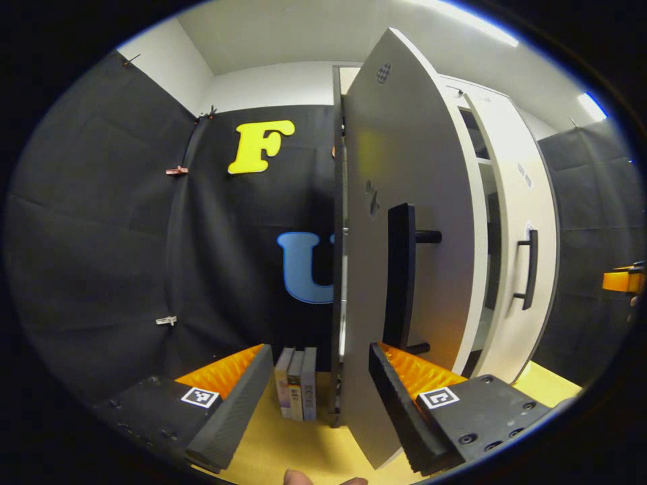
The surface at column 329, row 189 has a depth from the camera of 90 cm.
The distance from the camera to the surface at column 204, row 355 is 68 cm.
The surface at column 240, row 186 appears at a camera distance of 84 cm.
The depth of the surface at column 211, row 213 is 79 cm.
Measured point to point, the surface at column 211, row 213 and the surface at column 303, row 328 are 65 cm apart.
